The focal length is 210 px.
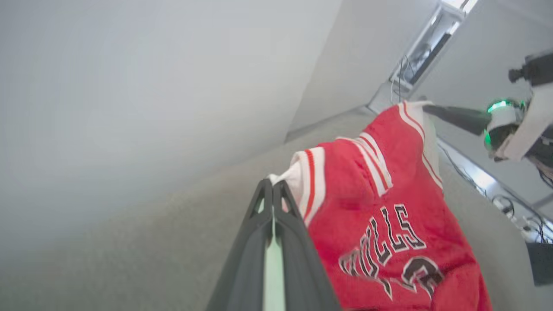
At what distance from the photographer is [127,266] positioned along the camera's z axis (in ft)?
0.675

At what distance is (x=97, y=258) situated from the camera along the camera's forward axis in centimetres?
20.3

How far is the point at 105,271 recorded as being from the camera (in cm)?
19.7

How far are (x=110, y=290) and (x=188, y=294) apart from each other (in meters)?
0.069

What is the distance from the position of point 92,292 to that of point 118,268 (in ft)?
0.087

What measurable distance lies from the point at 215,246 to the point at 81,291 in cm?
12.4

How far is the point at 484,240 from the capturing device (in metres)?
0.455

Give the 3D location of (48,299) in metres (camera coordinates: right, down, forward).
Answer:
(-0.196, 0.131, 0.167)

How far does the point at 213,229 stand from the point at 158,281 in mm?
75

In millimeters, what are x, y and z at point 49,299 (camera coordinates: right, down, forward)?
(-195, 130, 168)

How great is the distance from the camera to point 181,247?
234 mm

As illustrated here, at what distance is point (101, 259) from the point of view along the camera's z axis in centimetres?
20.4

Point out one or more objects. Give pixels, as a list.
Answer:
- shirt (380,224)

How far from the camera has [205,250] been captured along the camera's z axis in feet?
0.780

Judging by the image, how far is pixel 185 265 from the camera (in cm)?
22.0
